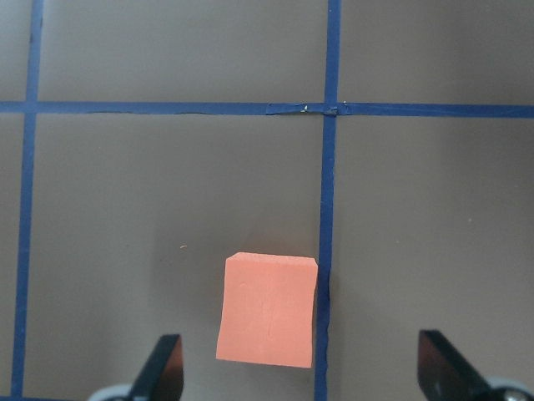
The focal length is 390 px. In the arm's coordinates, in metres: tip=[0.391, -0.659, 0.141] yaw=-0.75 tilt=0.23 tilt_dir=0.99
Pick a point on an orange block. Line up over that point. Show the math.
Orange block: at (269, 288)
Spot straight below the gripper: (294, 311)
Offset right in the picture ≈ -0.016 m
Offset up in the picture ≈ 0.014 m
Picture right, in the arm's axes = (cos(yaw), sin(yaw)) = (cos(-0.75), sin(-0.75)) = (0.732, -0.682)
Picture up, in the arm's axes = (-sin(yaw), cos(yaw)) = (0.682, 0.732)
Move = offset right × picture right + offset up × picture up = -0.016 × (0.732, -0.682) + 0.014 × (0.682, 0.732) = (-0.002, 0.021) m
Target = tip + move = (0.391, -0.659) + (-0.002, 0.021) = (0.389, -0.638) m
Length of the move = √((-0.002)² + 0.021²) = 0.021 m
Lined up before moving (within 0.02 m)? 0.021 ≥ 0.02, so no
